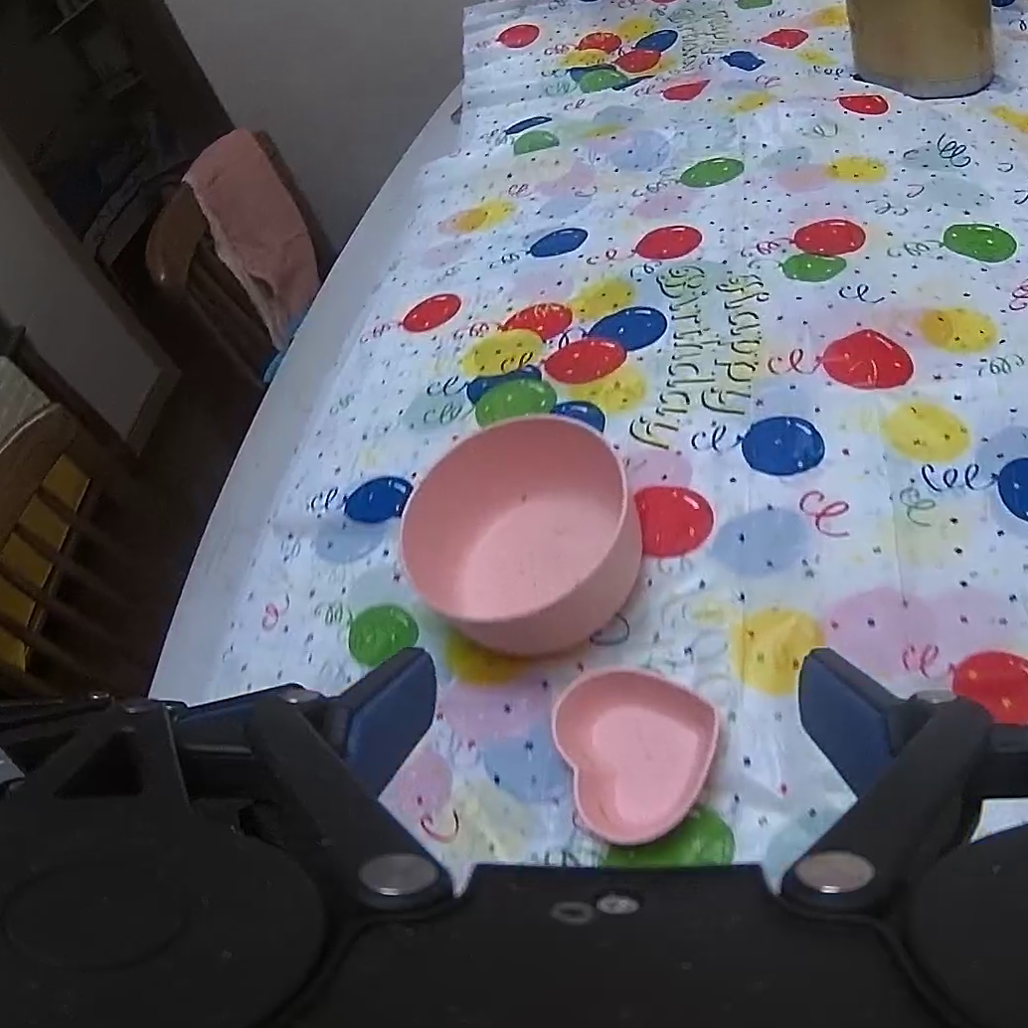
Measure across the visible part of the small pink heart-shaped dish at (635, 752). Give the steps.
Real size ≈ 6.3 cm
Opposite edges: (571, 772), (720, 728)
Size in pixels = √((720 - 571)² + (772 - 728)²) = 155 px
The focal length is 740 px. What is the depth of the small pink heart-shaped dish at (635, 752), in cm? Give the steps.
Distance = focal length · real size / size in pixels = 740 · 6.3 / 155 = 30.1 cm
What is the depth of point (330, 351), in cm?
54.3
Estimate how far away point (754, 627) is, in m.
0.319
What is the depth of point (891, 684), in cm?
28.5
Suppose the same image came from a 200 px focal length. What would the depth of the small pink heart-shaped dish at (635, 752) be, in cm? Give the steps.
Distance = focal length · real size / size in pixels = 200 · 6.3 / 155 = 8.1 cm
